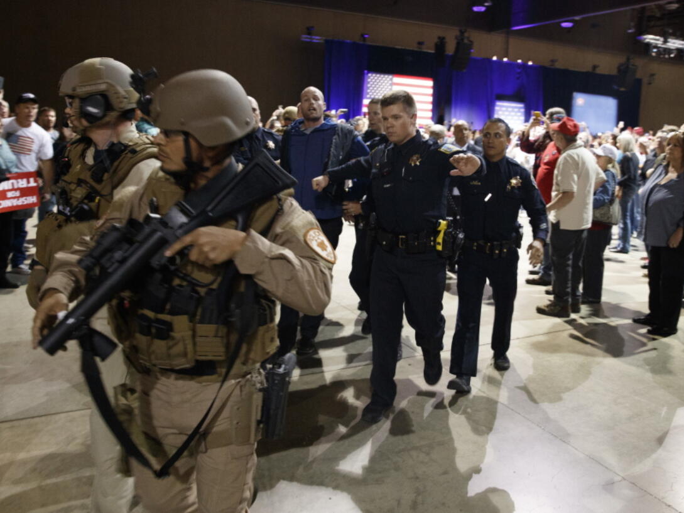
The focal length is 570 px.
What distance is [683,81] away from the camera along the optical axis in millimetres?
22487

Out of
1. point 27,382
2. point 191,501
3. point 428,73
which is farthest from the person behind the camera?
point 428,73

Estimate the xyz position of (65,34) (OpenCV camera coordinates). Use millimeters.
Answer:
(-5987, -4817, 12166)

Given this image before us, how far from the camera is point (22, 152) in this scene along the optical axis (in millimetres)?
6093

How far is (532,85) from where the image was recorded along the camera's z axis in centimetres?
1841

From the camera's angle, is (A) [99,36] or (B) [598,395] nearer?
(B) [598,395]

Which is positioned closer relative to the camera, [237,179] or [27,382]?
[237,179]

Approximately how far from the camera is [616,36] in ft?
66.0

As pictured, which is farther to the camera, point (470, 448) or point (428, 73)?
point (428, 73)

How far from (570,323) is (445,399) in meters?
2.21

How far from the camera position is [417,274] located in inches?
125

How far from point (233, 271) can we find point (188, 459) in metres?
0.64

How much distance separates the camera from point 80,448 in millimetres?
2854

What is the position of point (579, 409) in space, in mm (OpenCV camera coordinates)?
(1464, 945, 3505)

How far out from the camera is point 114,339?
230 centimetres

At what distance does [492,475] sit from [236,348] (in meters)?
1.76

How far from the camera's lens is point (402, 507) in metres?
2.49

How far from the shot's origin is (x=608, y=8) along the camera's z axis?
11.7m

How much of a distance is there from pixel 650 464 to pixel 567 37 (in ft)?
63.2

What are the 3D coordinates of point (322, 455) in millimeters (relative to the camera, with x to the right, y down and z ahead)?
(-99, 1012, 2872)

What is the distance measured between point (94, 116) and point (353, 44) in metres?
13.8

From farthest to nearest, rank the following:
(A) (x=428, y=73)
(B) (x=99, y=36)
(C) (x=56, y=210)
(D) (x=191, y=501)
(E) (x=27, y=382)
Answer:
(A) (x=428, y=73), (B) (x=99, y=36), (E) (x=27, y=382), (C) (x=56, y=210), (D) (x=191, y=501)

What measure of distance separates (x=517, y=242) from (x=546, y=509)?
181 centimetres
